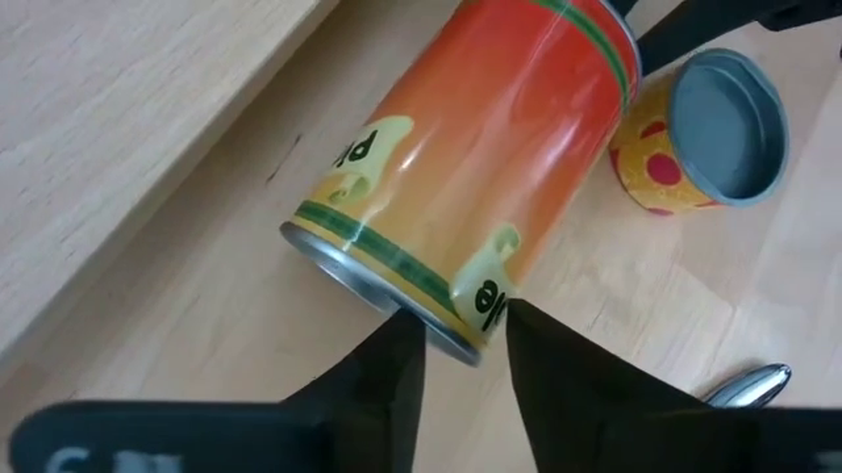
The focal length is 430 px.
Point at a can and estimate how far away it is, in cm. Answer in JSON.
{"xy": [425, 221], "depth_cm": 9.4}
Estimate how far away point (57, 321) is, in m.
0.09
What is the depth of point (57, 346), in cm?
12.3
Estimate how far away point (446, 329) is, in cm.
9.5
